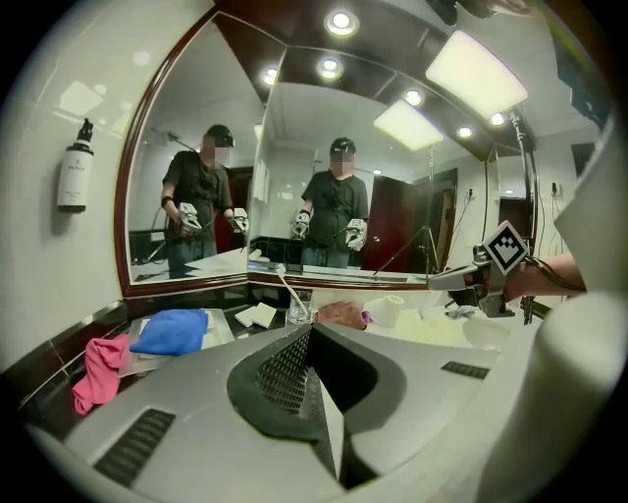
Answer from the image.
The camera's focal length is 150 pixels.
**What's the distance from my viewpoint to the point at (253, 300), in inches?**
I'd say 20.1 inches.

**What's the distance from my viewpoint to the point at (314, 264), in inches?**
I'd say 46.4 inches.

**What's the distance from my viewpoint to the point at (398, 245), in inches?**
I'd say 78.0 inches.

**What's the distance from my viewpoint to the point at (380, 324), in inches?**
I'd say 18.7 inches.

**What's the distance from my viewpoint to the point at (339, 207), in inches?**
I'd say 43.2 inches.

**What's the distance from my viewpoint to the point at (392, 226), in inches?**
I'd say 76.0 inches.

